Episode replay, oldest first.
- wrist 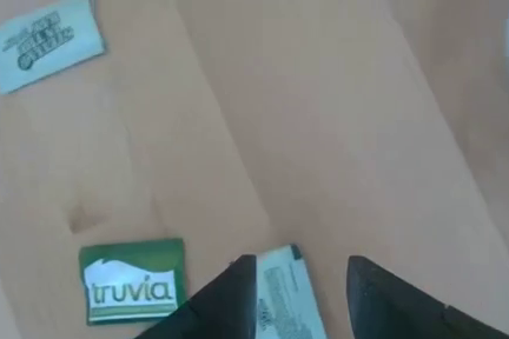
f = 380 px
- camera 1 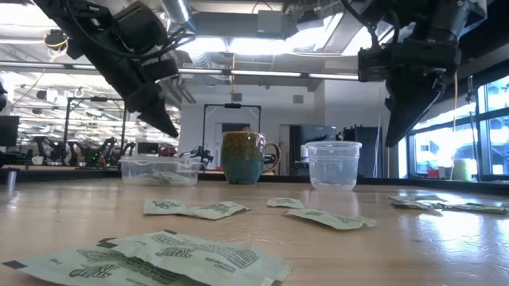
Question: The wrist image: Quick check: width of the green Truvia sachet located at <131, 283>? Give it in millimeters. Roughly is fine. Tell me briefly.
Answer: The real width of the green Truvia sachet located at <131, 283> is roughly 53 millimetres.

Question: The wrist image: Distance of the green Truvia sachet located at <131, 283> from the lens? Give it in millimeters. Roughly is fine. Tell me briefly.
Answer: Measured from the camera, the green Truvia sachet located at <131, 283> is 187 millimetres away.

